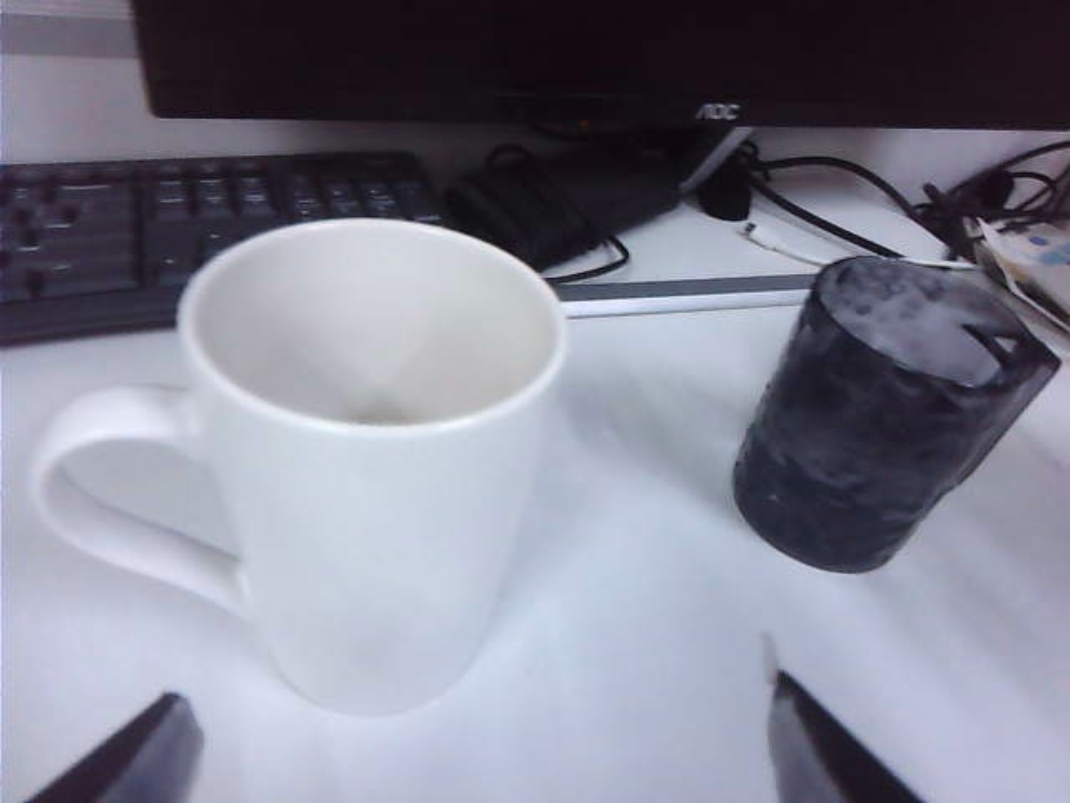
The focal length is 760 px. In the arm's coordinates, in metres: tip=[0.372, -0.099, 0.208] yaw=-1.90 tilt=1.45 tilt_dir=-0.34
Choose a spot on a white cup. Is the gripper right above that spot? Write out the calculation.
White cup: at (373, 360)
Spot straight below the gripper: below the picture
Gap right in the picture ≈ -0.036 m
Gap up in the picture ≈ 0.114 m
Picture right, in the arm's axes = (cos(yaw), sin(yaw)) = (cos(-1.90), sin(-1.90)) = (-0.323, -0.946)
Picture up, in the arm's axes = (-sin(yaw), cos(yaw)) = (0.946, -0.323)
Move = gap right × picture right + gap up × picture up = -0.036 × (-0.323, -0.946) + 0.114 × (0.946, -0.323) = (0.119, -0.003) m
Target = tip + move = (0.372, -0.099) + (0.119, -0.003) = (0.491, -0.102) m
Length of the move = √(0.119² + (-0.003)²) = 0.119 m
Lined up (within 0.02 m)? 0.119 ≥ 0.02, so no
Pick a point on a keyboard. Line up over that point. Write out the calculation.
Keyboard: at (106, 241)
Spot straight below the gripper: below the picture
Gap right in the picture ≈ -0.183 m
Gap up in the picture ≈ 0.261 m
Picture right, in the arm's axes = (cos(yaw), sin(yaw)) = (cos(-1.90), sin(-1.90)) = (-0.323, -0.946)
Picture up, in the arm's axes = (-sin(yaw), cos(yaw)) = (0.946, -0.323)
Move = gap right × picture right + gap up × picture up = -0.183 × (-0.323, -0.946) + 0.261 × (0.946, -0.323) = (0.306, 0.089) m
Target = tip + move = (0.372, -0.099) + (0.306, 0.089) = (0.678, -0.010) m
Length of the move = √(0.306² + 0.089²) = 0.319 m
Lined up already (within 0.02 m)? 0.319 ≥ 0.02, so no
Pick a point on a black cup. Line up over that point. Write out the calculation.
Black cup: at (908, 368)
Spot straight below the gripper: below the picture
Gap right in the picture ≈ 0.118 m
Gap up in the picture ≈ 0.137 m
Picture right, in the arm's axes = (cos(yaw), sin(yaw)) = (cos(-1.90), sin(-1.90)) = (-0.323, -0.946)
Picture up, in the arm's axes = (-sin(yaw), cos(yaw)) = (0.946, -0.323)
Move = gap right × picture right + gap up × picture up = 0.118 × (-0.323, -0.946) + 0.137 × (0.946, -0.323) = (0.091, -0.156) m
Target = tip + move = (0.372, -0.099) + (0.091, -0.156) = (0.463, -0.255) m
Length of the move = √(0.091² + (-0.156)²) = 0.181 m
Lined up already (within 0.02 m)? 0.181 ≥ 0.02, so no
